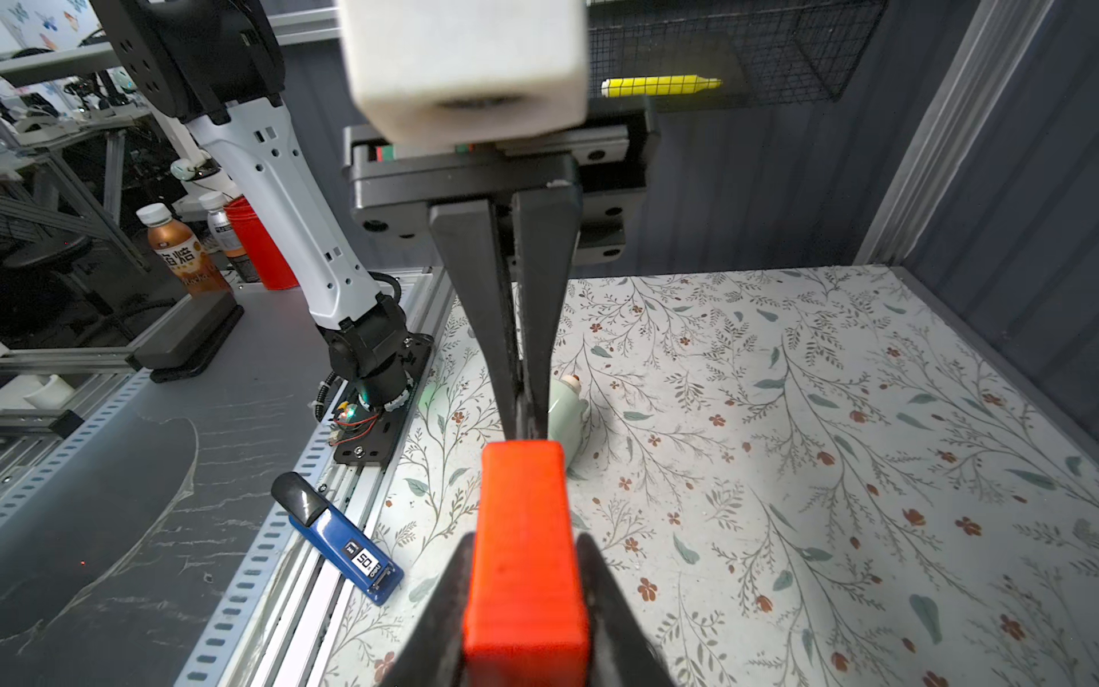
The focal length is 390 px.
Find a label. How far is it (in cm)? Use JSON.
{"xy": [356, 552], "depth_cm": 34.6}
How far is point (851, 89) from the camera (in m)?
0.525
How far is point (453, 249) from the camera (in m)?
0.116
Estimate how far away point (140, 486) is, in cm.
46.5
